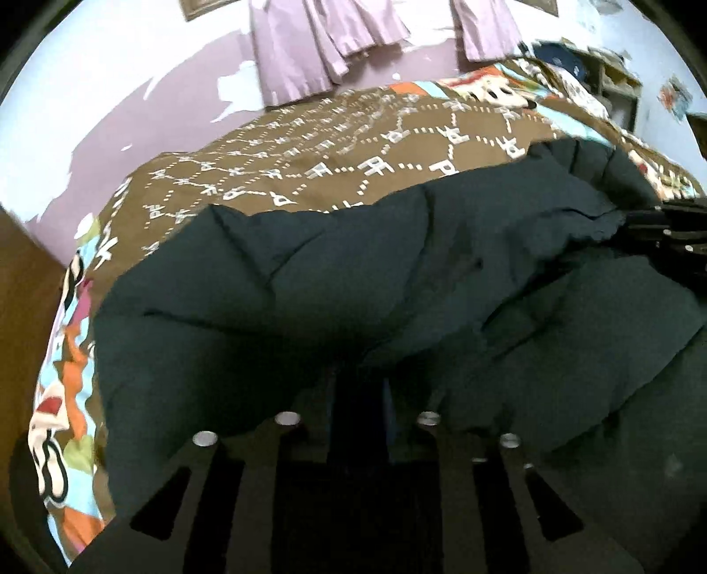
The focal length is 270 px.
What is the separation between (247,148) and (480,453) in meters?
0.617

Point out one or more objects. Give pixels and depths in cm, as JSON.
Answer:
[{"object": "bed", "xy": [363, 146], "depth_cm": 28.6}, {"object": "black jacket", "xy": [353, 282], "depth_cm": 11.6}]

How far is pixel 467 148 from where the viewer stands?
23.7cm

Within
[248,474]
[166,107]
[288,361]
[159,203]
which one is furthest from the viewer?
[166,107]

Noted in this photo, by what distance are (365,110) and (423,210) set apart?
0.455 metres

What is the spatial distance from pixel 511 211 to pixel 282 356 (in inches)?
5.44

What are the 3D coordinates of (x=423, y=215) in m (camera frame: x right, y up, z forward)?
(0.034, 0.042, 0.129)

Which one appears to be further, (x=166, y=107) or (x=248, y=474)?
(x=166, y=107)

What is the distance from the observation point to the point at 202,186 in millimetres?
374

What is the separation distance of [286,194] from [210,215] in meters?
0.114

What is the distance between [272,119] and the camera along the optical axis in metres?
0.547

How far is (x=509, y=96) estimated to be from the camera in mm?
529

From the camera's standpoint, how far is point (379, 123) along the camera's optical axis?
32.3 cm

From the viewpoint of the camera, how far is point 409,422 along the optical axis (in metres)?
0.078

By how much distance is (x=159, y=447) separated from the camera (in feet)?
0.270

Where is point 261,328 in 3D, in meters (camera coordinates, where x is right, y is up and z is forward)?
(-0.043, -0.014, 0.118)

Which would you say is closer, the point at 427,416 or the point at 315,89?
the point at 427,416

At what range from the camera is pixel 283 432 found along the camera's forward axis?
7.1 centimetres
